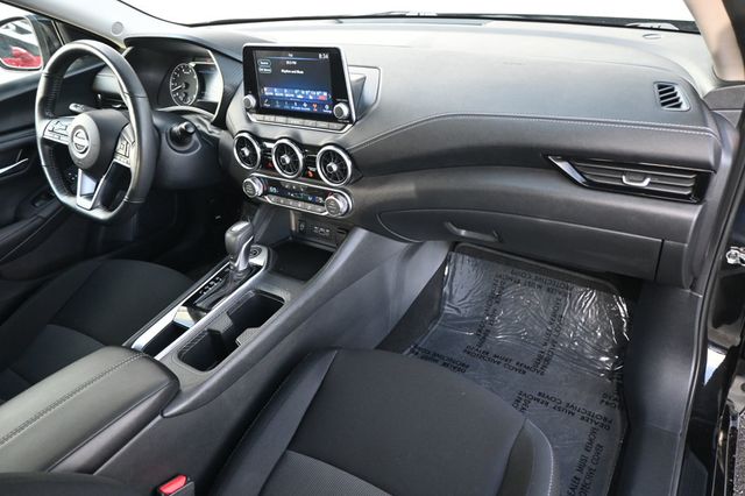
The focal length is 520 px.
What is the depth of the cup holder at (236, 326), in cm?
90.2
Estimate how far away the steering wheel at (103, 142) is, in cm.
105.2
